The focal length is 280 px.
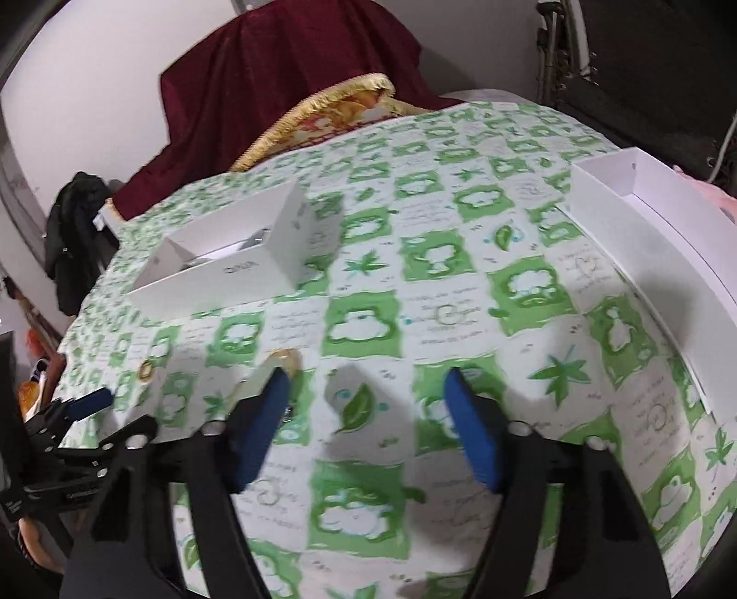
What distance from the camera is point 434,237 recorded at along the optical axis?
0.185m

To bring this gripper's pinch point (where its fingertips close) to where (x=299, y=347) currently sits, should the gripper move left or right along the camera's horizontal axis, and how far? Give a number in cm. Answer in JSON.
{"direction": "left", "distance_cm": 4.0}

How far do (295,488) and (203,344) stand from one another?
13.2 cm

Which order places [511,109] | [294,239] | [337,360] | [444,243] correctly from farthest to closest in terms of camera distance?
1. [511,109]
2. [294,239]
3. [444,243]
4. [337,360]

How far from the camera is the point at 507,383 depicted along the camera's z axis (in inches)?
4.38

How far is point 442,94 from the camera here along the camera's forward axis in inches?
22.57

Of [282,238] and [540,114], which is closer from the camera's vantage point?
[282,238]

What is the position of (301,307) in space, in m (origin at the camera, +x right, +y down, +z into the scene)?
(-0.043, 0.004, 0.182)

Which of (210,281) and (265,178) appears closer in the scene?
(210,281)

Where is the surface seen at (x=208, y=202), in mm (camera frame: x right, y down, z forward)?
(-281, -176, 426)

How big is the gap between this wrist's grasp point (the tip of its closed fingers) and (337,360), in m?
0.025

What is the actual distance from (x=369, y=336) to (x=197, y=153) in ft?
1.686

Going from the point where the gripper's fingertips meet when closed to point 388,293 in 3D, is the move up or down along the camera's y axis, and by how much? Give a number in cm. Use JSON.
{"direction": "up", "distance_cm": 4.1}

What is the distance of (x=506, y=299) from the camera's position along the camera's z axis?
0.138 meters

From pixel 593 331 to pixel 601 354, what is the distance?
0.044 feet

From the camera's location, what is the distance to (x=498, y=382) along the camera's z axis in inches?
4.45

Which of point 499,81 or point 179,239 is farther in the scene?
point 499,81

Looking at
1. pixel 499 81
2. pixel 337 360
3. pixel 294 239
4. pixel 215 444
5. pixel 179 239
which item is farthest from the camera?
pixel 499 81

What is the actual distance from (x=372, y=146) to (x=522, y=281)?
287 mm

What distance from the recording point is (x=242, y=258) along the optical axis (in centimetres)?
17.0

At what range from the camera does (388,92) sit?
1.126 feet

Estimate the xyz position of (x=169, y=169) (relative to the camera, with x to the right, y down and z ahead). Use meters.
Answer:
(-0.394, -0.264, 0.421)

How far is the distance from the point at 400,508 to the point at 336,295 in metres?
0.128

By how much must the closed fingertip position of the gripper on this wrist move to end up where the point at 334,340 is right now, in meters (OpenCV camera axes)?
(-0.019, -0.015, 0.027)

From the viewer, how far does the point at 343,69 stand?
13.23 inches

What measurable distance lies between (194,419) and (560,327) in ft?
0.715

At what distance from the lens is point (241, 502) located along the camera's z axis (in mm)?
104
